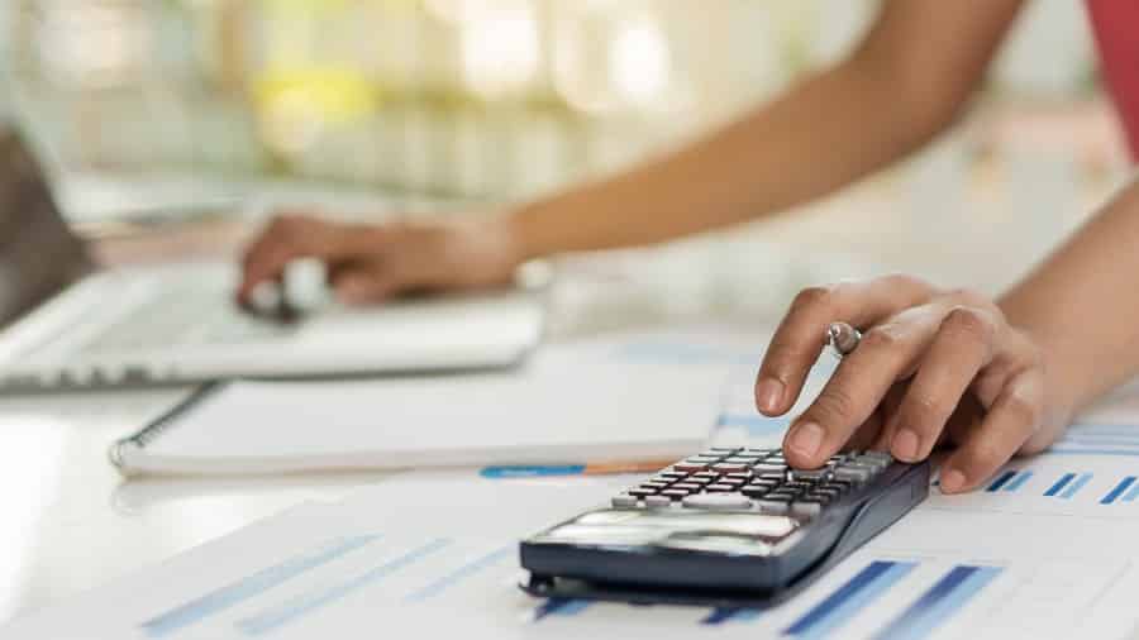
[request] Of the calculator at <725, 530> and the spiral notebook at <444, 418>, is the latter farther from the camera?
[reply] yes
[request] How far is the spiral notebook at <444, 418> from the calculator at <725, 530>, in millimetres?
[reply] 288mm
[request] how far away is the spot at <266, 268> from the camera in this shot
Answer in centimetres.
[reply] 142cm
